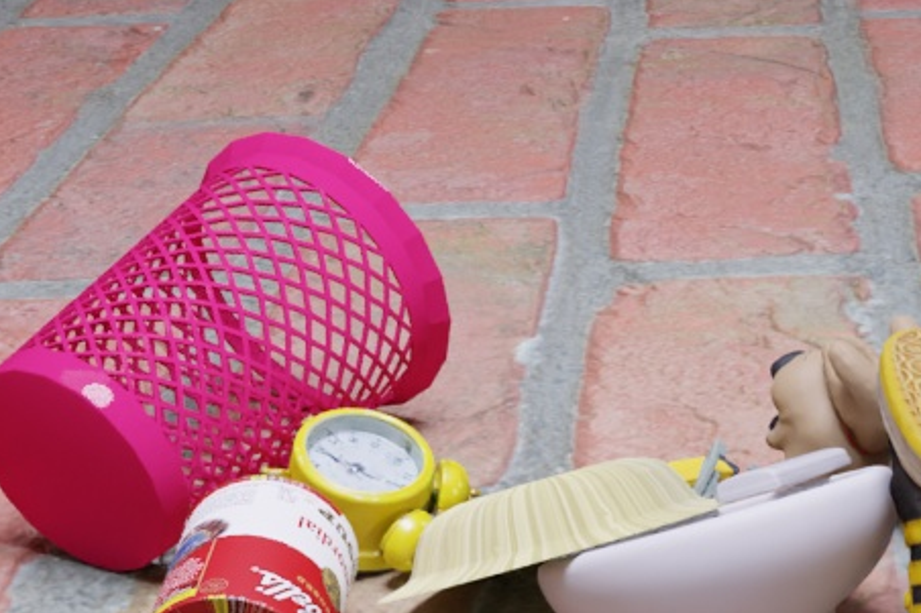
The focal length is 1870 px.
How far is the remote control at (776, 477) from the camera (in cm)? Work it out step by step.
Edges: (716, 496), (852, 457)
Actual size parallel to the image plane ≈ 7.0 cm
Size in the image = √((852 - 716)² + (496 - 457)²) = 141 px
Depth = focal length × actual size / size in the image = 1870 × 7.0 / 141 = 92.8 cm
